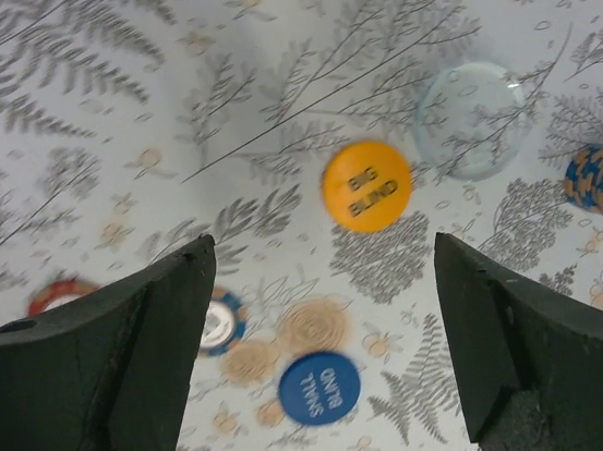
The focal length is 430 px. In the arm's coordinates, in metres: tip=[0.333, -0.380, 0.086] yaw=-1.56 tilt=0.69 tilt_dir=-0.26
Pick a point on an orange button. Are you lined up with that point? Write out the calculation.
Orange button: pixel (368, 179)
Where the gripper would land if it went straight down: (293, 200)
Offset right in the image ≈ 0.039 m
Offset up in the image ≈ 0.010 m
Image right, in the arm's axes = (cos(yaw), sin(yaw)) = (cos(-1.56), sin(-1.56)) = (0.011, -1.000)
Image up, in the arm's axes = (-sin(yaw), cos(yaw)) = (1.000, 0.011)
Move = offset right × image right + offset up × image up = 0.039 × (0.011, -1.000) + 0.010 × (1.000, 0.011) = (0.010, -0.039) m
New position = tip + move = (0.333, -0.380) + (0.010, -0.039) = (0.343, -0.419) m
Length of the move = √(0.010² + (-0.039)²) = 0.040 m
Lined up (within 0.02 m)? 0.040 ≥ 0.02, so no
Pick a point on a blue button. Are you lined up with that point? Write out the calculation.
Blue button: pixel (321, 385)
Where the gripper would land if it went straight down: (293, 200)
Offset right in the image ≈ 0.014 m
Offset up in the image ≈ -0.112 m
Image right, in the arm's axes = (cos(yaw), sin(yaw)) = (cos(-1.56), sin(-1.56)) = (0.011, -1.000)
Image up, in the arm's axes = (-sin(yaw), cos(yaw)) = (1.000, 0.011)
Move = offset right × image right + offset up × image up = 0.014 × (0.011, -1.000) + (-0.112) × (1.000, 0.011) = (-0.112, -0.015) m
New position = tip + move = (0.333, -0.380) + (-0.112, -0.015) = (0.221, -0.395) m
Length of the move = √((-0.112)² + (-0.015)²) = 0.113 m
Lined up (within 0.02 m)? 0.113 ≥ 0.02, so no
